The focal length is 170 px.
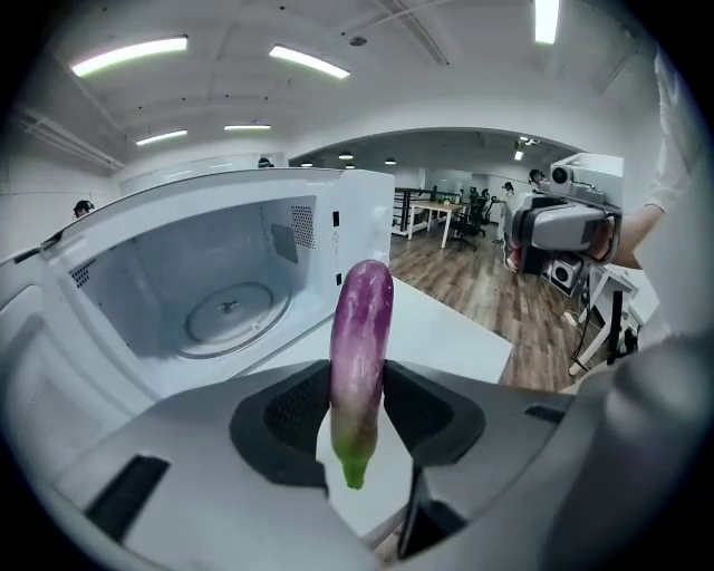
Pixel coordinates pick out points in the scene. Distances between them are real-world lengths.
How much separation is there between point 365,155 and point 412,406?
17.685 feet

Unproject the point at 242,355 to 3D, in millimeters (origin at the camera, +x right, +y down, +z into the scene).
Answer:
(-158, 102, 197)

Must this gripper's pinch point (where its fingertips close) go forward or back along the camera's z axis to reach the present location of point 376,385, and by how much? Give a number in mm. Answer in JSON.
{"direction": "back", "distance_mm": 21}

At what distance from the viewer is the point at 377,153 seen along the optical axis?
3873 mm

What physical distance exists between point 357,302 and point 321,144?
16.575 ft

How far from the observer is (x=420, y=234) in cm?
355.9

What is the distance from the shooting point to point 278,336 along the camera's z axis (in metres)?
0.23

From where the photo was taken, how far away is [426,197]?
374.9cm

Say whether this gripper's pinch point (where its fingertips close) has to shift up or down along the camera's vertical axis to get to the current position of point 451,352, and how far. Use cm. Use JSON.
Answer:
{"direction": "down", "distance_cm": 7.1}

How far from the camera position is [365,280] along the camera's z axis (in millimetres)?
97

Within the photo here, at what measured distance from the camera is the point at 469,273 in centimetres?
203.9

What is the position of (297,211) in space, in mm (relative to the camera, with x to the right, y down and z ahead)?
(-95, -113, 248)

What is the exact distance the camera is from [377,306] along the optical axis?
0.10 m

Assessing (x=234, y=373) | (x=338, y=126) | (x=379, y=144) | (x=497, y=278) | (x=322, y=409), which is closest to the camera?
(x=322, y=409)

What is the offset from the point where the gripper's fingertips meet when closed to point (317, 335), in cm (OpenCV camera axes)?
(-7.8, 4.1, 17.6)

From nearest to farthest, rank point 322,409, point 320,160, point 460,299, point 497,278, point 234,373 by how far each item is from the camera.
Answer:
point 322,409 → point 234,373 → point 460,299 → point 497,278 → point 320,160

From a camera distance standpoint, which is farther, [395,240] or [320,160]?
[320,160]

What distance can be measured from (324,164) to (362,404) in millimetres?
6084

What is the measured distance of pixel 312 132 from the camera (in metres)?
3.51

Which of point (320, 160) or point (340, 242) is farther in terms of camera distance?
point (320, 160)

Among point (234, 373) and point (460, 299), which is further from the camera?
point (460, 299)

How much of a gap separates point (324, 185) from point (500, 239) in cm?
484.3

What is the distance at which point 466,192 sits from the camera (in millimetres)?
3429

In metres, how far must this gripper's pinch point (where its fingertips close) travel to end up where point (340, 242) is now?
0.19

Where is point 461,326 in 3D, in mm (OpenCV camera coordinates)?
(216, 92, 311)

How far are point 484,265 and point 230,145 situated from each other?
6722 mm

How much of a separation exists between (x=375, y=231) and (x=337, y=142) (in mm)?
4440
